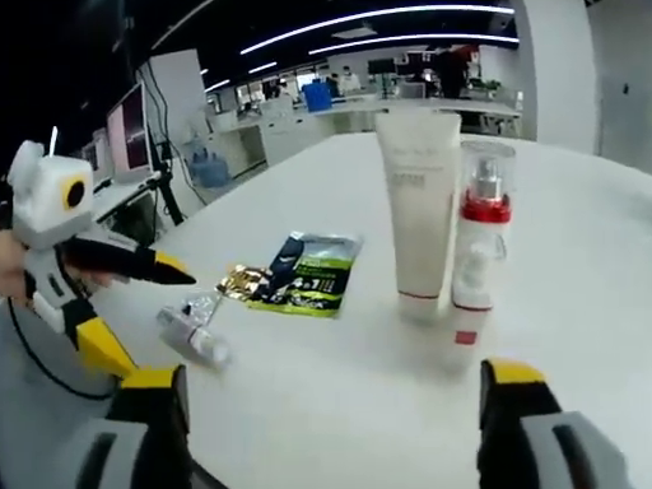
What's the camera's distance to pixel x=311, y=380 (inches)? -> About 8.3 inches from the camera.
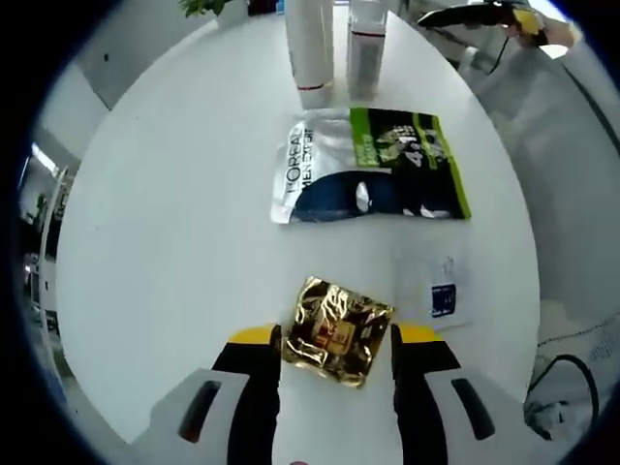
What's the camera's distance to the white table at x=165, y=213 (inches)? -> About 6.0 inches from the camera.
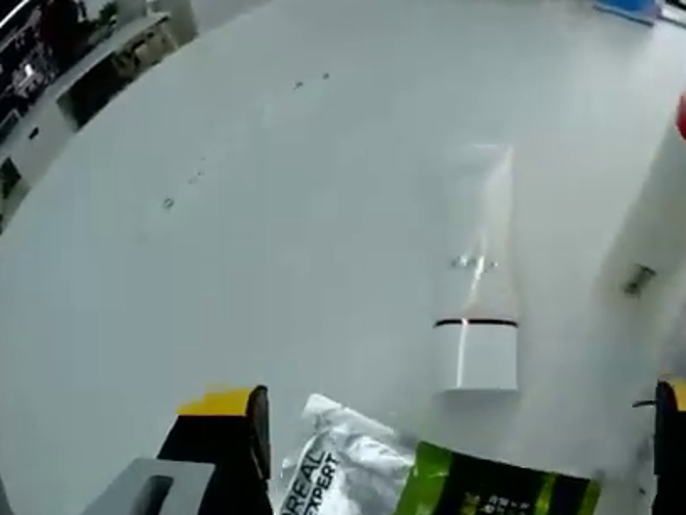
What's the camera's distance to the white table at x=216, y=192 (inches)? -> About 12.2 inches from the camera.
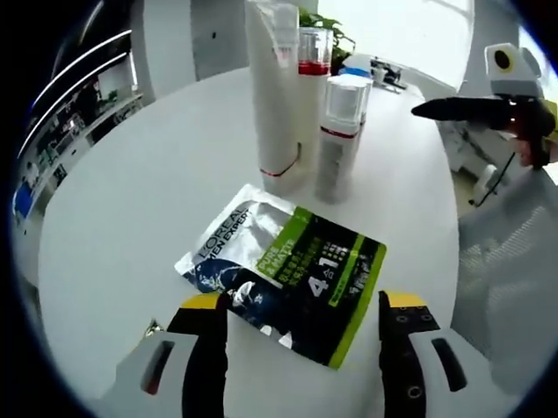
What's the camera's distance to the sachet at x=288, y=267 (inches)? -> About 5.7 inches from the camera.
